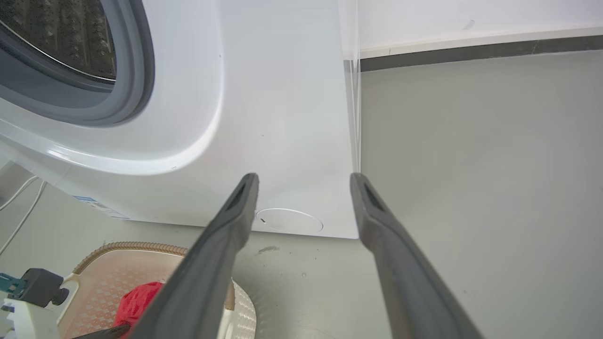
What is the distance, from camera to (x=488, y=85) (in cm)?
59.6

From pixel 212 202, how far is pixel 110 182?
180mm

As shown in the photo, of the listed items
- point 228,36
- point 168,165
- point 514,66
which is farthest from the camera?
point 514,66

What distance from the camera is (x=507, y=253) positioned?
0.36m

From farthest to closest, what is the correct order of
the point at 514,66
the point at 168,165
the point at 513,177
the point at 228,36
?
the point at 514,66, the point at 513,177, the point at 168,165, the point at 228,36

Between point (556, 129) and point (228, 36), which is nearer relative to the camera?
point (228, 36)

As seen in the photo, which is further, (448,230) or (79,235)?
(79,235)

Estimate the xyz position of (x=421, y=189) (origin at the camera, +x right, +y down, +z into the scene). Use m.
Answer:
(0.248, 0.048, 0.468)

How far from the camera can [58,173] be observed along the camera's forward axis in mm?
398

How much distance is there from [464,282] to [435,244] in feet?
0.22

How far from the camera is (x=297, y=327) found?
0.37 m

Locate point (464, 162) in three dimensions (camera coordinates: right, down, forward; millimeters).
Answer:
(346, -8, 481)

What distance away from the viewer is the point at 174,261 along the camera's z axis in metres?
0.36

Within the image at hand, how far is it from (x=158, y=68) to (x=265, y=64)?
0.11 meters

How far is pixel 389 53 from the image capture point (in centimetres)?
70.6

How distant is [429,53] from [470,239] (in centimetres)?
55.9

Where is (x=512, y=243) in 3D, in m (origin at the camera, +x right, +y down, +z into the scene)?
(0.354, 0.128, 0.370)

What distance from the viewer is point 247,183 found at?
0.10m

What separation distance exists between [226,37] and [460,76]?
722mm

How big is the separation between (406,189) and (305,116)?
364 mm

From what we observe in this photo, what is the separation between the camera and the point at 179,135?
0.28 meters

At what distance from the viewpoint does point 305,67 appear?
162 millimetres
